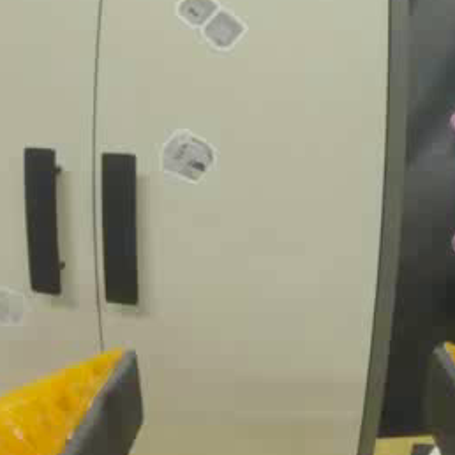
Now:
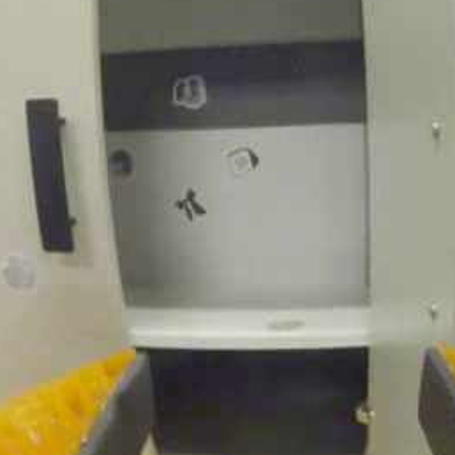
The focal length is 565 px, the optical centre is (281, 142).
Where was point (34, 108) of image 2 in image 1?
[32, 155]
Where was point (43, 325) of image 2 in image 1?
[26, 359]
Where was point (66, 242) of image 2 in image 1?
[53, 284]
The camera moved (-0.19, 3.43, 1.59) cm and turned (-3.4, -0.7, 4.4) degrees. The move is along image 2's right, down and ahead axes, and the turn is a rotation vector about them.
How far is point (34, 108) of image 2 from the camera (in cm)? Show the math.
In image 1: (32, 155)
Lens distortion: too large to triangulate
Depth by eye ~ 43.5 cm
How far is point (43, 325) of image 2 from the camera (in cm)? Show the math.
In image 1: (26, 359)
Lens distortion: too large to triangulate
Depth by eye ~ 49.8 cm
